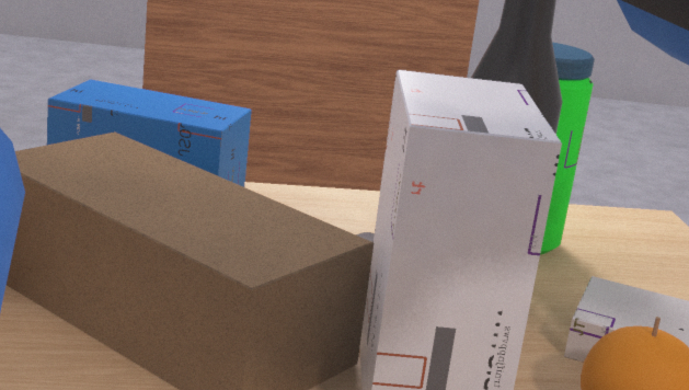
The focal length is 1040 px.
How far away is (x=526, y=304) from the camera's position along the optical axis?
0.49 m

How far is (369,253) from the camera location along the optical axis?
1.829ft

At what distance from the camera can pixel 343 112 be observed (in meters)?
1.99

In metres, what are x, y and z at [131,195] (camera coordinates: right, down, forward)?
(-0.117, 0.000, 0.579)

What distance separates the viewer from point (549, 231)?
2.467 feet

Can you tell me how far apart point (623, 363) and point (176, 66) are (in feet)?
4.94

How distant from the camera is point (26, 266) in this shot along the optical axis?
606mm

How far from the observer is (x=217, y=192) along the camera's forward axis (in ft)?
1.97

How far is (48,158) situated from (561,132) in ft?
1.12

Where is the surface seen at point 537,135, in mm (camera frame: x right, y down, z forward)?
(87, -27, 466)

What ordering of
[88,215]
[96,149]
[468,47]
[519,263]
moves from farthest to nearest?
1. [468,47]
2. [96,149]
3. [88,215]
4. [519,263]

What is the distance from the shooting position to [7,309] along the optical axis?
23.57 inches

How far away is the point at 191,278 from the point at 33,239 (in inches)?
5.14

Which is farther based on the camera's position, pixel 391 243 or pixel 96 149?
pixel 96 149

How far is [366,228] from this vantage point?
77.4 centimetres

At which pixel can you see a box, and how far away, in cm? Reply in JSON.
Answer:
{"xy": [454, 260], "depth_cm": 48.0}

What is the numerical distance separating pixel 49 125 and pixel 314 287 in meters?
0.29

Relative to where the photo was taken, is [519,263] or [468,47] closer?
[519,263]
